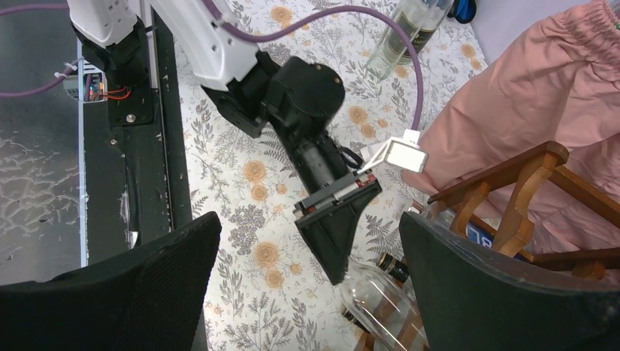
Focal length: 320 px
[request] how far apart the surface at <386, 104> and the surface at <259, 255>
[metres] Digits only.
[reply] 0.397
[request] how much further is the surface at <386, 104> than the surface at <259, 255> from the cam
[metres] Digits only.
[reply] 0.141
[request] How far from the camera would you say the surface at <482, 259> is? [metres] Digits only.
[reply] 0.087
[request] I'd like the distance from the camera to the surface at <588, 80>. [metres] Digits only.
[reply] 0.317
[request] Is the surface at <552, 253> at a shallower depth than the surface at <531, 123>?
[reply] no
